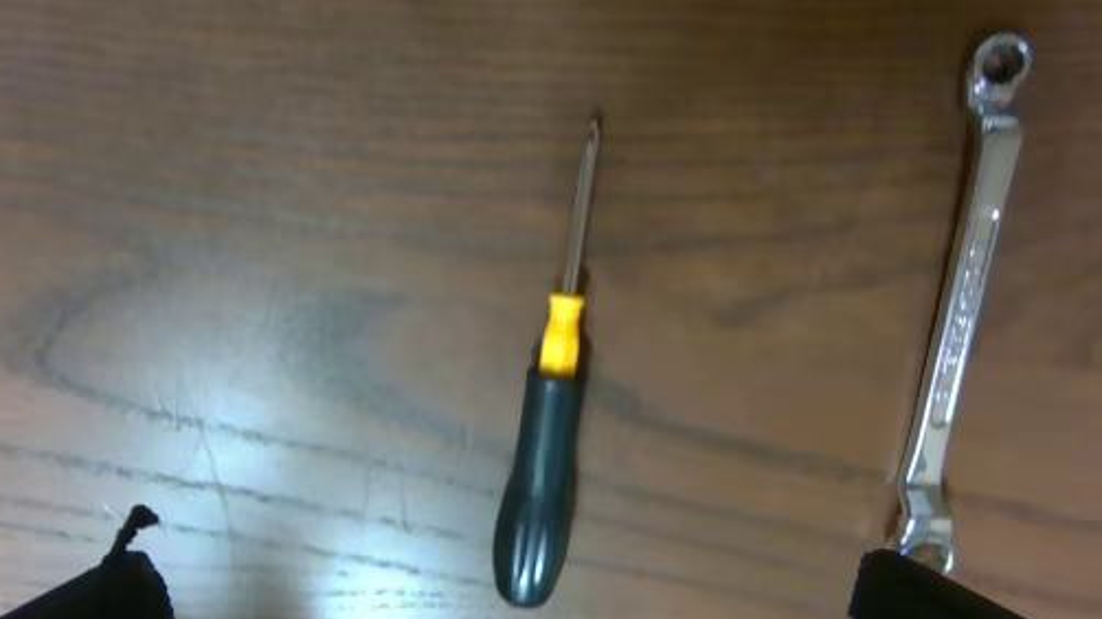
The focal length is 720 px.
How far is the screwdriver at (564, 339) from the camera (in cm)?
21.8
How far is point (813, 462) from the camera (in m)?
0.230
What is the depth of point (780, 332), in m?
0.222
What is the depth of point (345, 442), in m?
0.232
